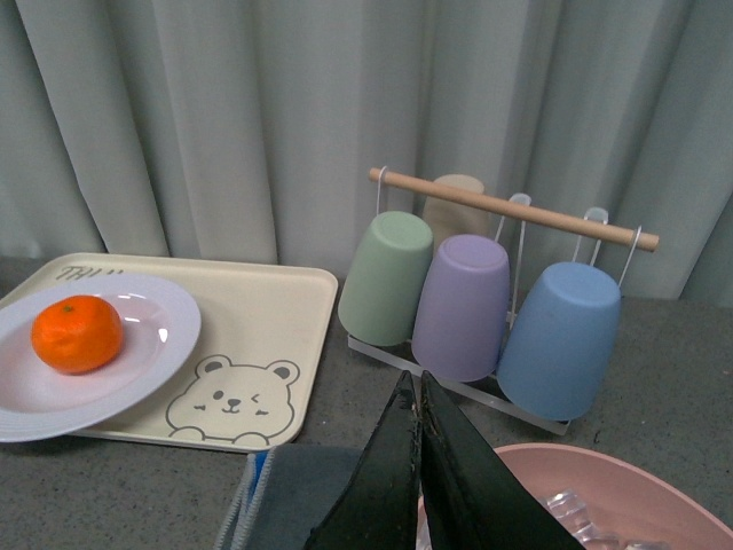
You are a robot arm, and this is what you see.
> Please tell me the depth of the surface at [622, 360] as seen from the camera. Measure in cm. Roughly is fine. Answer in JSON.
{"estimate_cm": 49}
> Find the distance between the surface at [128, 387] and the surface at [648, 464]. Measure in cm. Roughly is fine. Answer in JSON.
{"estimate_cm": 45}
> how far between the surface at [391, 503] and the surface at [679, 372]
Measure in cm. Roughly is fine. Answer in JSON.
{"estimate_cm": 53}
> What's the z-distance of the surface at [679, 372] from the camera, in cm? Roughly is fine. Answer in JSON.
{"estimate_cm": 48}
